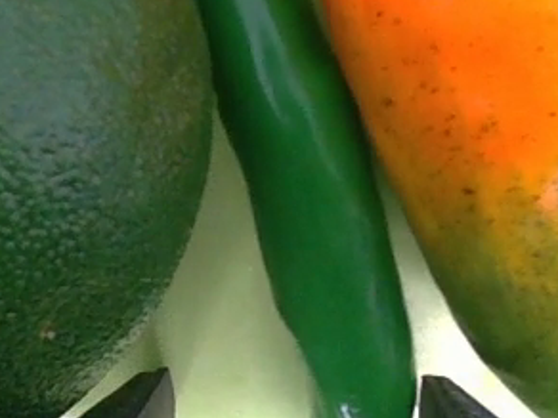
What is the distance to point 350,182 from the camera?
0.381ft

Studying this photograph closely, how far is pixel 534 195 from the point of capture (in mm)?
93

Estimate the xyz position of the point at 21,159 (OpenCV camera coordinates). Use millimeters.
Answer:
(-25, -5, 81)

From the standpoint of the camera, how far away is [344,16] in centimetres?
10.0

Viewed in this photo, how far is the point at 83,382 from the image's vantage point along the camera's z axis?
99 millimetres

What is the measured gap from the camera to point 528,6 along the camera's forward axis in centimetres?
8.7

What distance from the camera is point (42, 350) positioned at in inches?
3.52

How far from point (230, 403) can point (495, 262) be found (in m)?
0.07

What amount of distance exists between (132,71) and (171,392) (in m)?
0.07

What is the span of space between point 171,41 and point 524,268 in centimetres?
4.9

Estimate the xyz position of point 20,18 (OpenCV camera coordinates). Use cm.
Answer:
(-2.4, -1.8, 8.0)

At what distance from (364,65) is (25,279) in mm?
46

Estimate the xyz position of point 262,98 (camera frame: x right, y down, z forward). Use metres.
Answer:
(-0.002, -0.015, 0.113)

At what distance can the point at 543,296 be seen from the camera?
0.327 feet

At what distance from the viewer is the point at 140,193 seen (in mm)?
91

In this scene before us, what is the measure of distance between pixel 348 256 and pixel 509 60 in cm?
4.0

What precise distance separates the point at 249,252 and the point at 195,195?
4.2cm

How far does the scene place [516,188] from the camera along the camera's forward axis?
0.304ft
